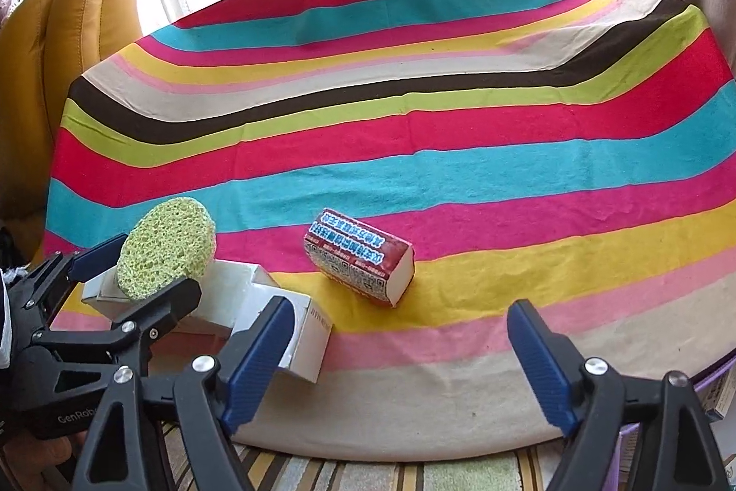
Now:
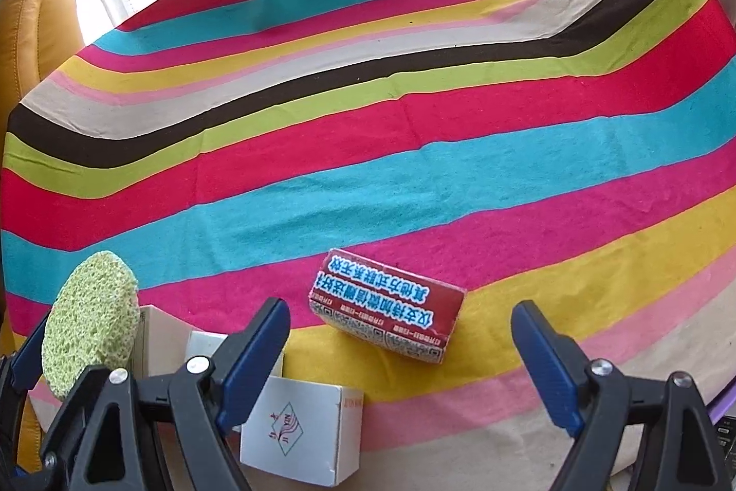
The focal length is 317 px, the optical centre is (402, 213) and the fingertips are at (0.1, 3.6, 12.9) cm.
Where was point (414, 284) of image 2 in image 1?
[375, 235]
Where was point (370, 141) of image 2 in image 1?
[376, 144]
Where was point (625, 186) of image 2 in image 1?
[585, 197]
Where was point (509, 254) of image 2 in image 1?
[466, 236]
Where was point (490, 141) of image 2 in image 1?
[471, 152]
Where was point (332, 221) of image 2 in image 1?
[335, 200]
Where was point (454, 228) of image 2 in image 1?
[426, 213]
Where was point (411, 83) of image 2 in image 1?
[419, 101]
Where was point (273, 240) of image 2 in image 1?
[289, 210]
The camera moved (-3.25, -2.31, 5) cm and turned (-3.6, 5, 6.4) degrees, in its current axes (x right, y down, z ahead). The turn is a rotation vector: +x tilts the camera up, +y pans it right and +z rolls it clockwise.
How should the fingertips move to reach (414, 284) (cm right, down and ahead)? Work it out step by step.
In image 1: (375, 235)
Lens distortion: small
Corrected for the turn = (375, 235) rotated by (3.6, -5, -6.4) degrees = (349, 220)
Shift in x = 349 - 414 = -65 px
Pixels from centre = 349 - 402 = -53 px
Depth = (focal length * move right - pixels from centre * move ahead) / shift = (317 * (-3.25) - (-53) * 5) / (-65) = (-1030.25 - (-265)) / (-65) = -765.25 / (-65) = 11.8 cm
Right of the camera = (x - centre x) * depth / focal length = (414 - 402) * 11.8 / 317 = 0.4 cm
Down from the camera = (y - centre y) * depth / focal length = (284 - 213) * 11.8 / 317 = 2.6 cm
From the fingertips = (right, down, depth) - fingertips = (0.4, 2.6, 11.8) - (0.1, 3.6, 12.9) = (0.3, -1.0, -1.1) cm
Would closing now pinch that exact spot? maybe
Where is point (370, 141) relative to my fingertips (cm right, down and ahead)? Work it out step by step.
In image 1: (376, 144)
Lens distortion: small
Corrected for the turn = (376, 144) rotated by (3.6, -5, -6.4) degrees = (338, 127)
Shift in x = 338 - 370 = -32 px
Pixels from centre = 338 - 402 = -64 px
Depth = (focal length * move right - pixels from centre * move ahead) / shift = (317 * (-3.25) - (-64) * 5) / (-32) = (-1030.25 - (-320)) / (-32) = -710.25 / (-32) = 22.2 cm
Right of the camera ≈ -2.2 cm
Down from the camera ≈ -5.2 cm
From the fingertips = (right, down, depth) - fingertips = (-2.2, -5.2, 22.2) - (0.1, 3.6, 12.9) = (-2.3, -8.8, 9.3) cm
Would closing now pinch that exact spot? no
